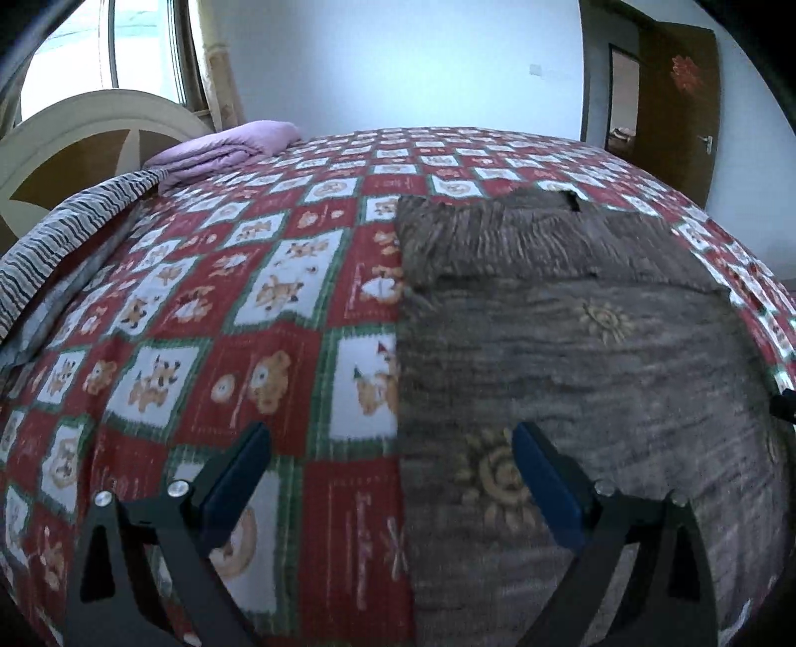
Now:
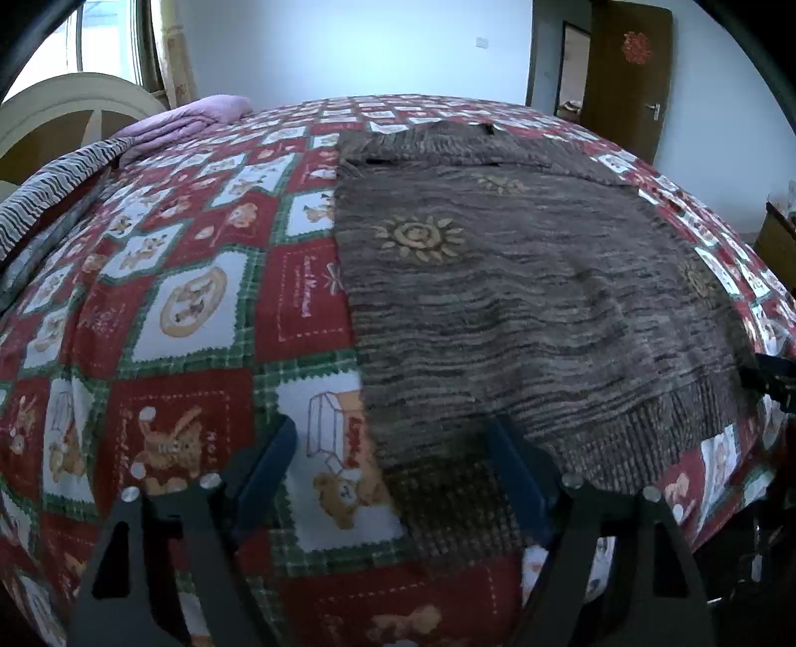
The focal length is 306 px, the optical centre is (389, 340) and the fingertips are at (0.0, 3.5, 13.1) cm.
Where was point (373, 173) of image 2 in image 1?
[447, 302]
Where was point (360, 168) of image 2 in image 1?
[430, 295]
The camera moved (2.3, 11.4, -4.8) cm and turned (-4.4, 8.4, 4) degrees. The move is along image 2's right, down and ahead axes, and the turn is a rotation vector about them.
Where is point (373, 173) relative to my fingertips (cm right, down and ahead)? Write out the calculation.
Same point in image 1: (447, 302)
Lens distortion: too large to triangulate
Depth ≈ 26.2 cm
Right of the camera ≈ -1.5 cm
Down from the camera ≈ -16.0 cm
From the fingertips = (right, down, depth) - fingertips = (-1.5, -16.0, 26.2) - (0.0, 3.5, 13.1) = (-1.5, -19.5, 13.1) cm
Would the fingertips close on that exact spot? no
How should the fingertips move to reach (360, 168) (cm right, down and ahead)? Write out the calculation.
Same point in image 1: (430, 295)
Lens distortion: too large to triangulate
Depth ≈ 27.2 cm
Right of the camera ≈ -2.8 cm
Down from the camera ≈ -17.3 cm
From the fingertips = (right, down, depth) - fingertips = (-2.8, -17.3, 27.2) - (0.0, 3.5, 13.1) = (-2.8, -20.8, 14.1) cm
Would the fingertips close on that exact spot? no
